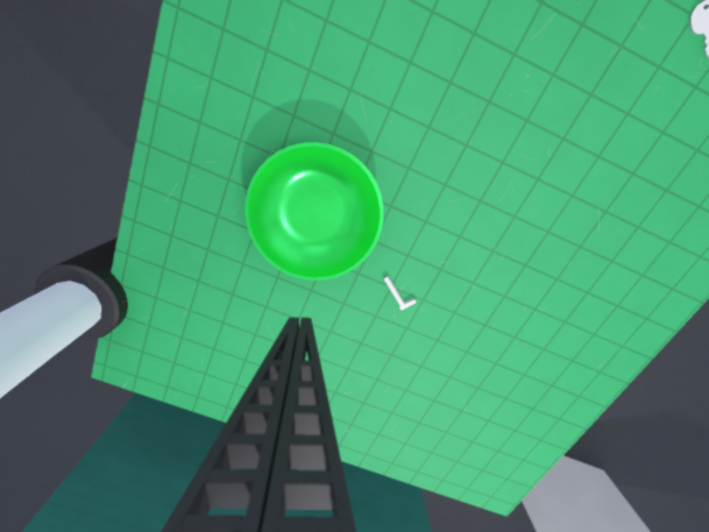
wrist cam up-down from the gripper's centerline to the key located at (700,23) = Up 14.6 cm.
wrist cam up-down from the gripper's centerline to the point at (593,339) = Down 15.1 cm.
wrist cam up-down from the gripper's centerline to the point at (673,178) = Up 2.5 cm.
the key located at (700,23) L/R of the jaws = Right.
the hex key located at (397,295) left/right of gripper = Right.
fingertip advance needed to reach the bowl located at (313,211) = 22.3 cm.
